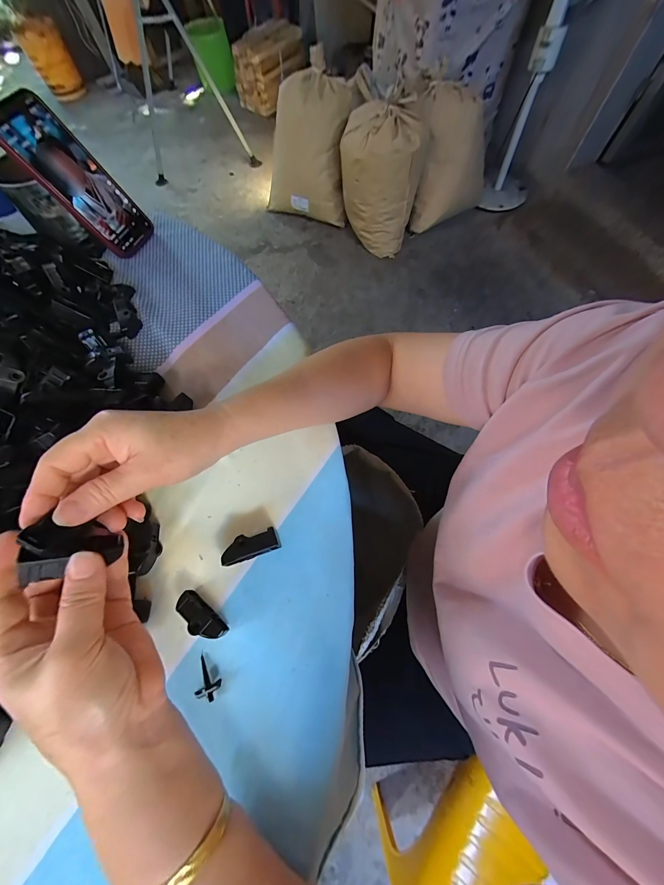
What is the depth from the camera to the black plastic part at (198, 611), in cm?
24.9
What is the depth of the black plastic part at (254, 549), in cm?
26.9
